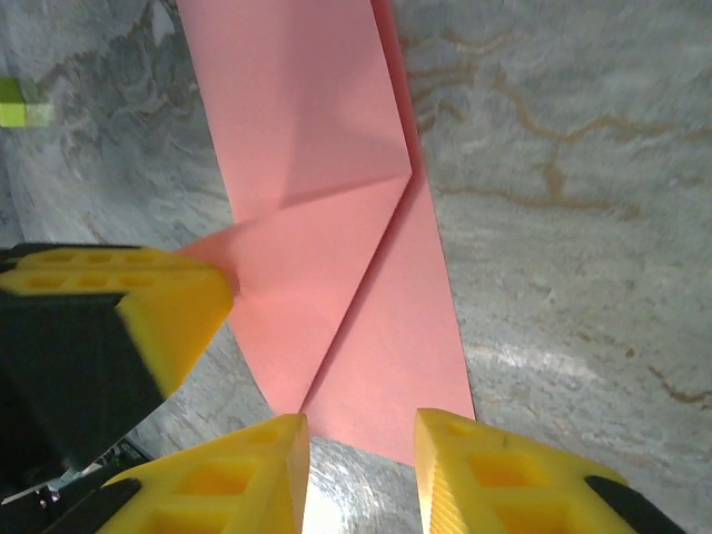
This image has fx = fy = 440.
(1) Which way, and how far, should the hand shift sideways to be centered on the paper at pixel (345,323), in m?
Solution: About 0.005 meters to the left.
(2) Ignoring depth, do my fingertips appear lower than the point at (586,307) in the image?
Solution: Yes.
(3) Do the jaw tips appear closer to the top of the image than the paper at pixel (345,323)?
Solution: No.
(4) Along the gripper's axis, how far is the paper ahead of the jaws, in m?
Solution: Roughly 0.066 meters.
